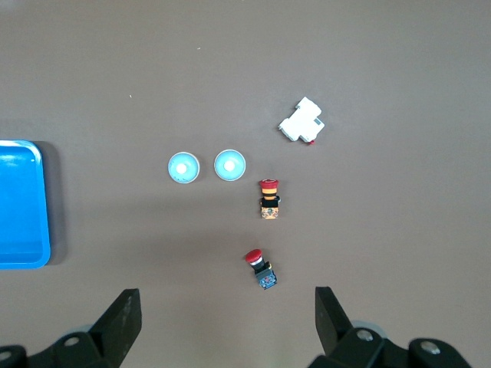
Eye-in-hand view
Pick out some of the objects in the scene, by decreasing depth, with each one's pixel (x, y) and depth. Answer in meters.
blue plastic tray: [24, 243], 0.631 m
toy figure: [266, 278], 0.611 m
toy figure: [269, 202], 0.596 m
light blue cup: [229, 165], 0.580 m
light blue cup: [183, 167], 0.576 m
white toy: [304, 123], 0.571 m

